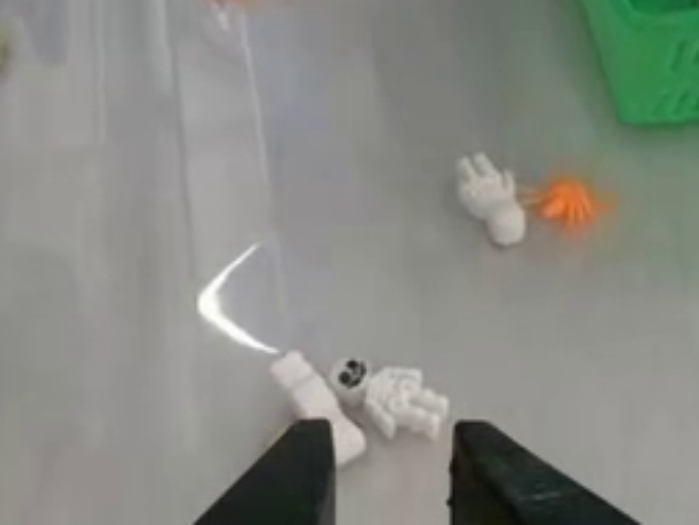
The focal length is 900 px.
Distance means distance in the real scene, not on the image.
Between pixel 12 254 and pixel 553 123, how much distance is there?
7.63 inches

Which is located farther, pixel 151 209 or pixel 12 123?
pixel 12 123

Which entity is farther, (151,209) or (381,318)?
(151,209)

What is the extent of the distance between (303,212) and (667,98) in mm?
125

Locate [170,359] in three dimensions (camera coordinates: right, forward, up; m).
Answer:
(-0.055, 0.276, -0.030)

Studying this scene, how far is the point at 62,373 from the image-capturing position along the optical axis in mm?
277

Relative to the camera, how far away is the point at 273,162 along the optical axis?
12.78 inches

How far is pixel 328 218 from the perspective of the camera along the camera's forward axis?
30.6cm

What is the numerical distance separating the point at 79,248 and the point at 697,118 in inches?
8.55

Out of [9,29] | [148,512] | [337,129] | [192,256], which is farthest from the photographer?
[9,29]

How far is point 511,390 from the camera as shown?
0.26 m

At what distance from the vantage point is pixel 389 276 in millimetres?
289

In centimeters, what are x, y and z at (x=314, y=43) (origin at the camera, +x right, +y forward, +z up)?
(-1.4, 36.3, 8.6)

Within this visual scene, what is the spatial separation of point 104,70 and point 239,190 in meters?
0.09

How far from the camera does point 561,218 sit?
0.30 metres

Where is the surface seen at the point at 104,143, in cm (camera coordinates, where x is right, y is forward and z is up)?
(-9.2, 33.9, 4.4)

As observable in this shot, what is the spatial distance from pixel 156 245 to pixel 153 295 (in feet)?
0.07

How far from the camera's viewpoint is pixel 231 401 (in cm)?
26.5

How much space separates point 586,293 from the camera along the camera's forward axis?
0.28 m

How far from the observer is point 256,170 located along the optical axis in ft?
1.06

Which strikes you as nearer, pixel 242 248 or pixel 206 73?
pixel 242 248

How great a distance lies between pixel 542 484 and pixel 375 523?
0.522 ft

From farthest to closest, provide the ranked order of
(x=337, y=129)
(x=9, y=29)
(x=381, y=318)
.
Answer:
(x=9, y=29) > (x=337, y=129) > (x=381, y=318)
